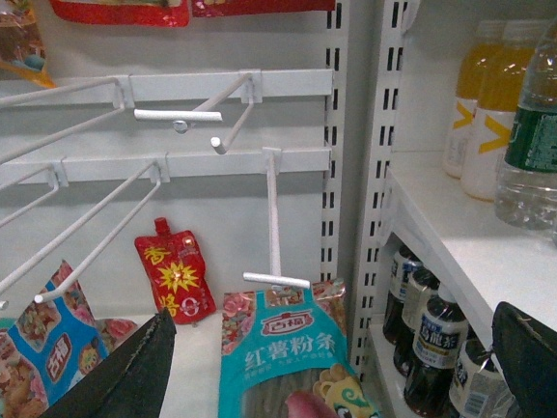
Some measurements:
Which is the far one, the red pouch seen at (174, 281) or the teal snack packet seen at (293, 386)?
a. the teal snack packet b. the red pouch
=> b
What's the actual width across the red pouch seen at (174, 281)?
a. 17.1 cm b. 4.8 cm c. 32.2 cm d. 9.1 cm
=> d
